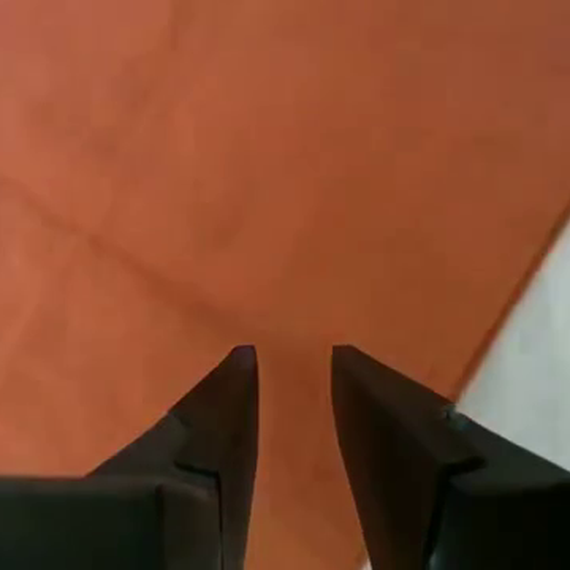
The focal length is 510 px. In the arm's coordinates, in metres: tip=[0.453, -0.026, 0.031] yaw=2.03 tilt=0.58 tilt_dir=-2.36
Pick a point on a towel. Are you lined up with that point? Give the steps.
Towel: pixel (133, 190)
Spot straight below the gripper: (309, 381)
Gap right in the picture: about -0.052 m
Gap up in the picture: about 0.058 m
Picture right, in the arm's axes = (cos(yaw), sin(yaw)) = (cos(2.03), sin(2.03)) = (-0.443, 0.896)
Picture up, in the arm's axes = (-sin(yaw), cos(yaw)) = (-0.896, -0.443)
Move = gap right * picture right + gap up * picture up = -0.052 * (-0.443, 0.896) + 0.058 * (-0.896, -0.443) = (-0.029, -0.072) m
New position = tip + move = (0.453, -0.026) + (-0.029, -0.072) = (0.424, -0.098) m
Length of the move = sqrt((-0.029)^2 + (-0.072)^2) = 0.078 m
Lined up (within 0.02 m)? 0.078 >= 0.02, so no
